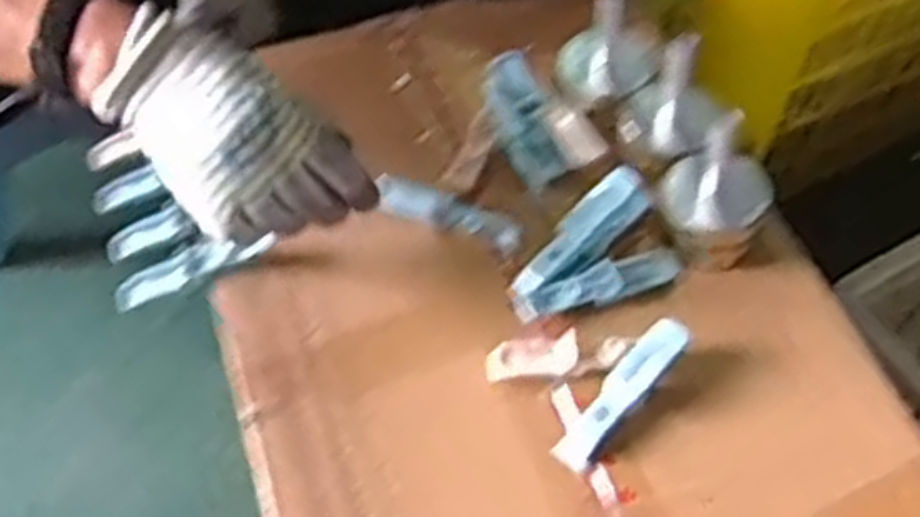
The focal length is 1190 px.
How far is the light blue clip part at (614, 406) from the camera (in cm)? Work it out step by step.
Edges: (680, 322), (564, 467)
Actual size ≈ 10.7 cm
Apparent size = √((680 − 564)² + (467 − 322)²) = 186 px
Distance = focal length × actual size / apparent size = 1190 × 10.7 / 186 = 68.5 cm
